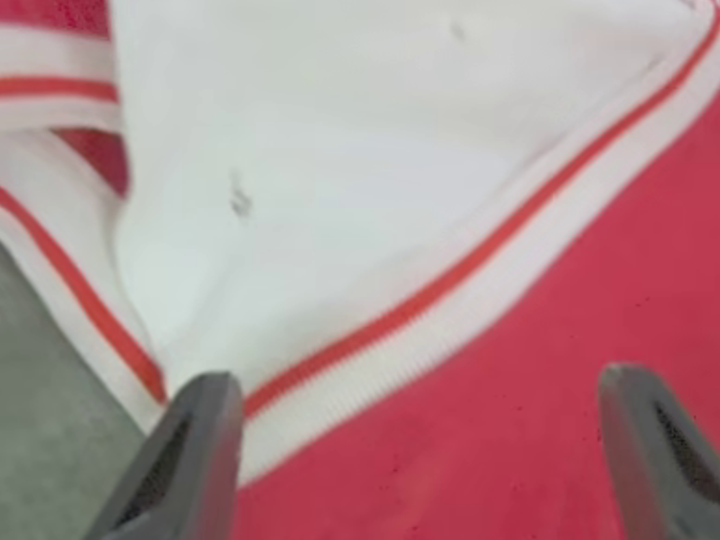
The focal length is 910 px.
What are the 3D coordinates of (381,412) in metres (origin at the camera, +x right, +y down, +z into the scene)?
(0.004, 0.026, 0.167)

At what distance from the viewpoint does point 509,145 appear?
18.7 centimetres

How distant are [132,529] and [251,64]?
0.10 meters

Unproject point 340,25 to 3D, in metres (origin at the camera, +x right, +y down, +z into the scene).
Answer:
(-0.004, -0.046, 0.170)

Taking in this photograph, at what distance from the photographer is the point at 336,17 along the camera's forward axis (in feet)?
0.56

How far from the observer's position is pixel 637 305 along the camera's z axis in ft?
0.65

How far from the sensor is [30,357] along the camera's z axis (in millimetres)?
147

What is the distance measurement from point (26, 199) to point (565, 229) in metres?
0.10

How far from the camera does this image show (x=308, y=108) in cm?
16.9

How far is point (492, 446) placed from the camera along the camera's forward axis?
0.575ft

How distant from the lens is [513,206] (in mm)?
185

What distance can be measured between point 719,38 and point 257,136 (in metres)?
0.12

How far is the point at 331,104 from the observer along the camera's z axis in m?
0.17

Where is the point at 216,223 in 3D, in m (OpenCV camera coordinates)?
(-0.025, -0.008, 0.159)

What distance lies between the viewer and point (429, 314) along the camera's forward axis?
0.568ft

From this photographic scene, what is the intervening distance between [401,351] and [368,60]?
0.181ft

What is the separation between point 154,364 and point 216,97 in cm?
4.7

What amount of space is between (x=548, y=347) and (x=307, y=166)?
0.06 metres
